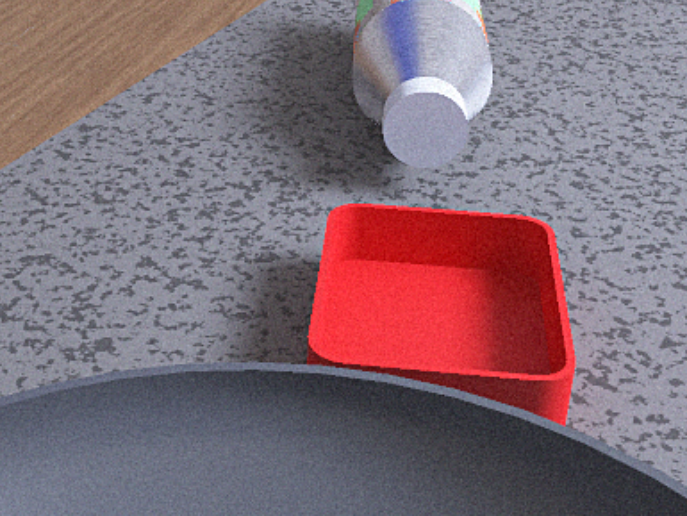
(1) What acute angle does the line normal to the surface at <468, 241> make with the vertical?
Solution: about 90°
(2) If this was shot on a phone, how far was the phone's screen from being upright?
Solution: about 32°
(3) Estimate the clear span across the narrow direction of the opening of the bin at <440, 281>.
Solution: about 6.6 centimeters
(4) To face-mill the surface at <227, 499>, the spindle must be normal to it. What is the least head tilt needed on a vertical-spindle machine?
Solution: about 33°
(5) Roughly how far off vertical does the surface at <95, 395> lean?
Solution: about 6°
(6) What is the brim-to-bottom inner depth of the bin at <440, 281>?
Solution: about 2.0 centimeters
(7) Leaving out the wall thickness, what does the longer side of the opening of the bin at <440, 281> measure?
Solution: about 8.1 centimeters
